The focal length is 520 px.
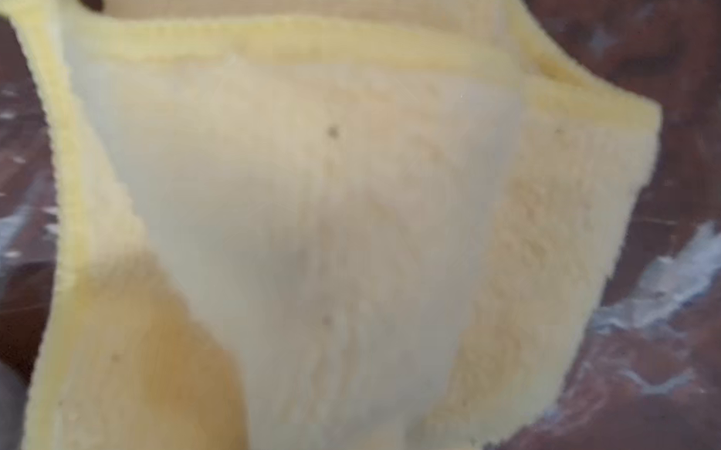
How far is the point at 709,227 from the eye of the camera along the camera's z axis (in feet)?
0.407

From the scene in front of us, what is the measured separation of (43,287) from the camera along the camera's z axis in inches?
4.40

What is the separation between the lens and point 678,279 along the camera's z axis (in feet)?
0.417

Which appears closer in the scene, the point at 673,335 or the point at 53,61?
the point at 53,61

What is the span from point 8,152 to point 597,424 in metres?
0.145

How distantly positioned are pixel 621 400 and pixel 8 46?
0.508 feet

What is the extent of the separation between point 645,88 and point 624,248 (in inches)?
1.33

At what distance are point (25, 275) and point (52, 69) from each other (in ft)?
0.139

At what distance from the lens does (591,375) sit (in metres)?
0.132

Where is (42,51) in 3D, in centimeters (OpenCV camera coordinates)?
(-6.3, -3.2, 9.6)

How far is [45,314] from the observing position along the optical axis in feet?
0.372

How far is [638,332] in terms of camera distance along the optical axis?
0.130 m

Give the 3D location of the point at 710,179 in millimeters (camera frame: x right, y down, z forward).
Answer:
(78, -10, 121)

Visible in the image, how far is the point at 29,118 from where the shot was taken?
0.101 meters

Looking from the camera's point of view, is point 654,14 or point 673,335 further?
point 673,335

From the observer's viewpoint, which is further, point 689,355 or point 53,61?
point 689,355

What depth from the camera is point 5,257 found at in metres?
0.109
